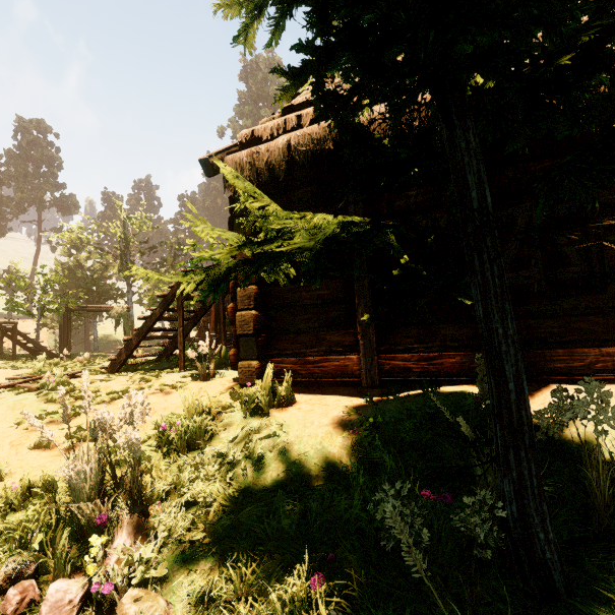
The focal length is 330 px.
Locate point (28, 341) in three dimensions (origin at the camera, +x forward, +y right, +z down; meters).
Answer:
(17.56, -15.21, 1.84)

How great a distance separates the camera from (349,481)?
2607mm

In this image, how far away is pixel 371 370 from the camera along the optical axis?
4.33m

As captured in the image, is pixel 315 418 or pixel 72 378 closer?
pixel 315 418

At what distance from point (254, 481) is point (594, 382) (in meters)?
2.60

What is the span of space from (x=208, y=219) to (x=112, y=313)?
4911 cm

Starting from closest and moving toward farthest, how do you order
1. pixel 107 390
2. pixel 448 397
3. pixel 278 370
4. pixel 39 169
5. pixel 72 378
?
pixel 448 397
pixel 278 370
pixel 107 390
pixel 72 378
pixel 39 169

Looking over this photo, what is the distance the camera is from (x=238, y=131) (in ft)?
191

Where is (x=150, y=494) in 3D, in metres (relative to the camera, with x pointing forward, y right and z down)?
(2.87, -1.38, 1.65)

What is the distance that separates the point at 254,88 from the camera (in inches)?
2249

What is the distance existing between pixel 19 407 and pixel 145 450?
11.3 feet

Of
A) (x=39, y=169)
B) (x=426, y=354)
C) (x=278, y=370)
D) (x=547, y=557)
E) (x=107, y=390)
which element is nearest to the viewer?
(x=547, y=557)

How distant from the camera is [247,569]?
2.04 m

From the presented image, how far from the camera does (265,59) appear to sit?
60779mm

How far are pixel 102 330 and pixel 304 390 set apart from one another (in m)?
46.3

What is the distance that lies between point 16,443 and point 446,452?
16.7 feet

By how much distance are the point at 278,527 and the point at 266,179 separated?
4624 mm

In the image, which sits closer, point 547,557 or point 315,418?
point 547,557

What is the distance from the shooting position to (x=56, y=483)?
10.5ft

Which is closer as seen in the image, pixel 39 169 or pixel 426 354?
pixel 426 354

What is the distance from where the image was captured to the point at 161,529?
7.58 feet

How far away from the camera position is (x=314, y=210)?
4.83 metres

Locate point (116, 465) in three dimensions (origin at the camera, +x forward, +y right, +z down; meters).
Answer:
(3.48, -2.06, 1.70)
